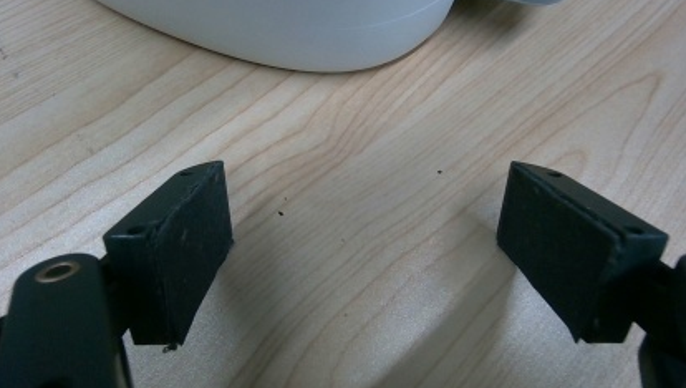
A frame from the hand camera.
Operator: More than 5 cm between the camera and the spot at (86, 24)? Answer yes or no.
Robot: Yes
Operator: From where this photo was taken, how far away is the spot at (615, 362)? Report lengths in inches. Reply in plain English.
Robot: The spot at (615, 362) has a depth from the camera of 3.5 in.
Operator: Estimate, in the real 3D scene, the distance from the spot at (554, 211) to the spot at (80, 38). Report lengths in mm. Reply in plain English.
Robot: In the real scene, the spot at (554, 211) and the spot at (80, 38) are separated by 163 mm, point to point.
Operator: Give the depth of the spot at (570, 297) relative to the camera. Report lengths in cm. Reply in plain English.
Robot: From where the picture was taken, the spot at (570, 297) is about 6.5 cm away.
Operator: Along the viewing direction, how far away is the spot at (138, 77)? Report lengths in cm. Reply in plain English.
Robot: Measured from the camera, the spot at (138, 77) is 12.4 cm away.
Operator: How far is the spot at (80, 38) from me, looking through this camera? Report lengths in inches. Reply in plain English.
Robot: From the lens, the spot at (80, 38) is about 5.2 in away.
